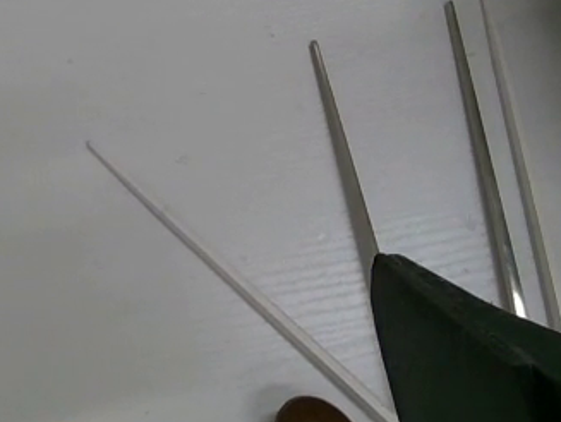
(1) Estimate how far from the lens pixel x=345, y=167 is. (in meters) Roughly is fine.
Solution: Somewhere near 0.32 meters.
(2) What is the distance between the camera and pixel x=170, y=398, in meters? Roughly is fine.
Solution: 0.27 meters.
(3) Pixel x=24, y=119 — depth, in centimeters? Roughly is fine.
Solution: It's roughly 31 centimeters from the lens.
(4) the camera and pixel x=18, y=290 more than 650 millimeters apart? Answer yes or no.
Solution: No.
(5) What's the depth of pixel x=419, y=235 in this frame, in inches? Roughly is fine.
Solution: Approximately 12 inches.
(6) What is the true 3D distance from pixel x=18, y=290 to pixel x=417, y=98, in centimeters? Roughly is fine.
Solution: ~21 centimeters
